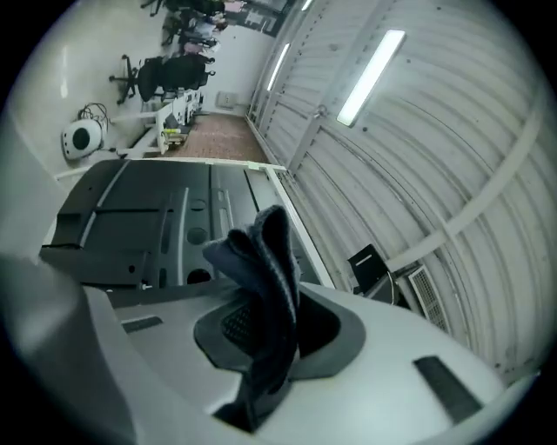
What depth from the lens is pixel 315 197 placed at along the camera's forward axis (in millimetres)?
1946

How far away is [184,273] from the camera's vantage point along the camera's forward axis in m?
0.14

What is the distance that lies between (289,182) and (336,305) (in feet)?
7.01

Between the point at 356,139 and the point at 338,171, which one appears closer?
the point at 356,139

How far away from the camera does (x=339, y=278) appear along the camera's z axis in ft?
4.32

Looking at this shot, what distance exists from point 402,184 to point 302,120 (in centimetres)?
200.0

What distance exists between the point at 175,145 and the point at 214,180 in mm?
2177

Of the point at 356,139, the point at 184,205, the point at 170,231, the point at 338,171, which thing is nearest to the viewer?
the point at 170,231

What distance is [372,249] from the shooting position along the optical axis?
0.32 metres

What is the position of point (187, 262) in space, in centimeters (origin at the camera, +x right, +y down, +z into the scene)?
(-12.1, 5.7, 14.4)

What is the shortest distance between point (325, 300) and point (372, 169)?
158.6cm

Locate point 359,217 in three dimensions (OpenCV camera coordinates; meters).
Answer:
(0.879, -0.017, 1.374)

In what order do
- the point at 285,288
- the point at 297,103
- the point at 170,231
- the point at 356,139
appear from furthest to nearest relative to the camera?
the point at 297,103 → the point at 356,139 → the point at 170,231 → the point at 285,288

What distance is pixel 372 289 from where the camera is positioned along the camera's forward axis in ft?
0.73

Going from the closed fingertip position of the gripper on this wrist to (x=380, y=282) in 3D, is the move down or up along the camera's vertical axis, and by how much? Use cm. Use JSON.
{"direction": "down", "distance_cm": 9.3}

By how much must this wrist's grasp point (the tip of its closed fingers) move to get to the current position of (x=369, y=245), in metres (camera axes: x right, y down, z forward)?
(0.257, 0.022, 0.225)

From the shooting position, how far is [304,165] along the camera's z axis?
2.16 metres

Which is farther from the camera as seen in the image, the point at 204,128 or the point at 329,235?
the point at 204,128

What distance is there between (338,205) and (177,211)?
1692 mm

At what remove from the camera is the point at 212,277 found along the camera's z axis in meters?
0.15

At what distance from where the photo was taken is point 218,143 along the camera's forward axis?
224.1cm

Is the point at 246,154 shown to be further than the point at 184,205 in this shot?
Yes

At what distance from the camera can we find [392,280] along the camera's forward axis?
0.830ft

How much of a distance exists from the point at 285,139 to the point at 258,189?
2635 mm

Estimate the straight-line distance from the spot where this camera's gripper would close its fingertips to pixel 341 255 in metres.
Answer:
1.67

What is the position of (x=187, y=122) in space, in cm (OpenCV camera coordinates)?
(-208.1, -213.5, 215.1)

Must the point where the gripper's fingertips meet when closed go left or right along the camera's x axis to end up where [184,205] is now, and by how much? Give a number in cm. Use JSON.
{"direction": "left", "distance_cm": 16.0}
